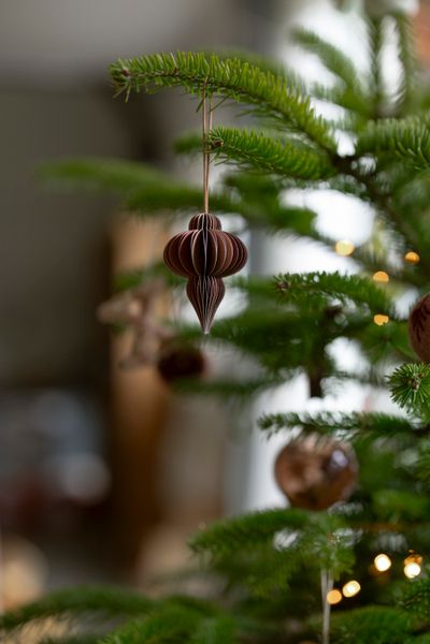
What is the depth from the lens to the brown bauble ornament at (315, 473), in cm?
50.3
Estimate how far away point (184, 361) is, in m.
0.637
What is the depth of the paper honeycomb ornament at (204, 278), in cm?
38.6
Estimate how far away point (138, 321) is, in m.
0.657
